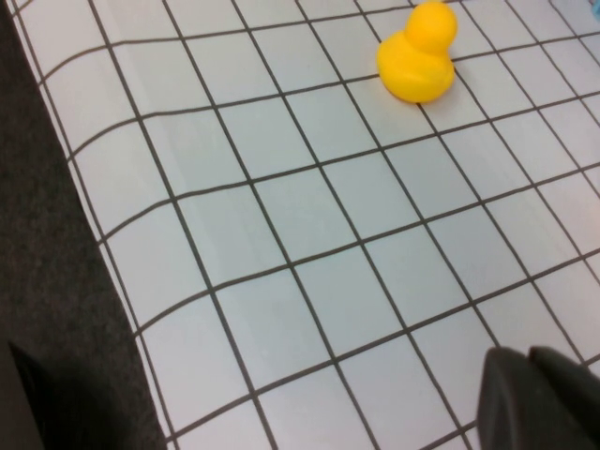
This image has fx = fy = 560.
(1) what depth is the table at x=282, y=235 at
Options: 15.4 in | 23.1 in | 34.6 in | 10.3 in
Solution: 10.3 in
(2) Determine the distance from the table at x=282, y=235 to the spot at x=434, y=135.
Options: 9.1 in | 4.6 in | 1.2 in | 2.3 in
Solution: 4.6 in
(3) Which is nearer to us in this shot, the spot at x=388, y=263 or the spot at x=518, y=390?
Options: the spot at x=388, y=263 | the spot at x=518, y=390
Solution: the spot at x=518, y=390
